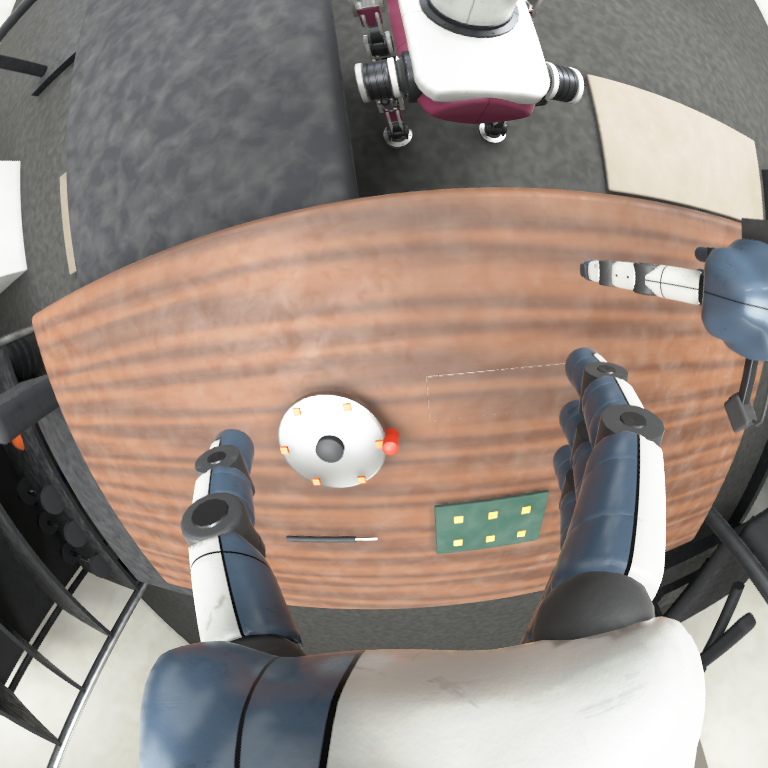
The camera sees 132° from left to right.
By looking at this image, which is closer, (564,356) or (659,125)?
(564,356)

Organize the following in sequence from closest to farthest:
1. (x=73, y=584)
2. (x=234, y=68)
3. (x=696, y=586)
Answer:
(x=234, y=68), (x=696, y=586), (x=73, y=584)

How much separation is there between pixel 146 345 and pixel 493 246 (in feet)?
1.727

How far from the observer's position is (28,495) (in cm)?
120.7

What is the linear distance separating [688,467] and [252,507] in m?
0.811

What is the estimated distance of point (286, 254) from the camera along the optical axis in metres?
0.380

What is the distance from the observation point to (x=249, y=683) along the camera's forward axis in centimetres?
2.6

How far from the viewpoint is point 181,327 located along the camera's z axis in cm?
42.2

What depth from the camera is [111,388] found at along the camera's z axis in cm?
47.2

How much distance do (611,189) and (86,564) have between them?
3803 millimetres

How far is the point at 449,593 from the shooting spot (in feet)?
2.101

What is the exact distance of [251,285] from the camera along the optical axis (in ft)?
1.302

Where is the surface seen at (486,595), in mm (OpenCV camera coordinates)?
(239, 494, 645)

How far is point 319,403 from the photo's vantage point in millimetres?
435

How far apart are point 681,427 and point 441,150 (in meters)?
1.040

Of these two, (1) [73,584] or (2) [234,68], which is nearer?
(2) [234,68]

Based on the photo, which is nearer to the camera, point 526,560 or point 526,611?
point 526,560

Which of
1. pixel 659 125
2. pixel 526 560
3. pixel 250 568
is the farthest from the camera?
pixel 659 125

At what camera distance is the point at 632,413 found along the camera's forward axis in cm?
6.6

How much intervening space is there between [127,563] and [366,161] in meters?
2.029

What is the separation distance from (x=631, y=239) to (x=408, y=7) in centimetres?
59.4

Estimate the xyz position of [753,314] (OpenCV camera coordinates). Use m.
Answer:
(0.208, -0.039, 0.100)

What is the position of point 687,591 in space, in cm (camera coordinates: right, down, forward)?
(188.9, 129.2, 115.7)
